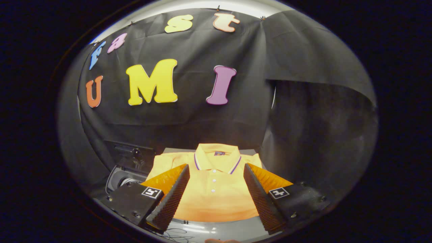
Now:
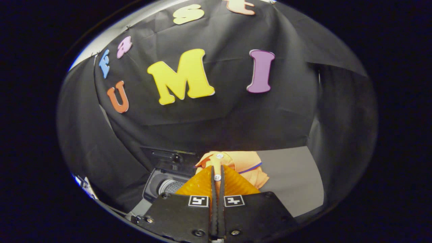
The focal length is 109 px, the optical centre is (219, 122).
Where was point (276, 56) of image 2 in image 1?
[238, 72]
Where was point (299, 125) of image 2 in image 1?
[252, 136]
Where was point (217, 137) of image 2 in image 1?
[174, 142]
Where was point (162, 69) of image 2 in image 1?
[139, 72]
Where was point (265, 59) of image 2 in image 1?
[226, 74]
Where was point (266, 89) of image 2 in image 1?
[223, 102]
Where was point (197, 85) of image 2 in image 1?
[164, 91]
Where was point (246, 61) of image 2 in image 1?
[209, 75]
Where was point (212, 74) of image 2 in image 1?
[178, 83]
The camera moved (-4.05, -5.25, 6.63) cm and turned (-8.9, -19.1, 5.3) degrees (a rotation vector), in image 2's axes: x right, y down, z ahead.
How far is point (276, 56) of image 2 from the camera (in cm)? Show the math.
Match in image 1: (238, 72)
Lens distortion: too large to triangulate
Estimated depth ≈ 41.4 cm
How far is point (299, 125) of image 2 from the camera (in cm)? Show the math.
Match in image 1: (252, 136)
Lens distortion: too large to triangulate
Estimated depth ≈ 53.1 cm
